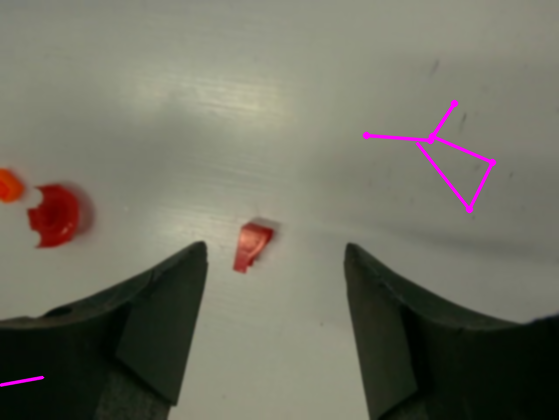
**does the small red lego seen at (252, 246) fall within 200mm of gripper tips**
yep

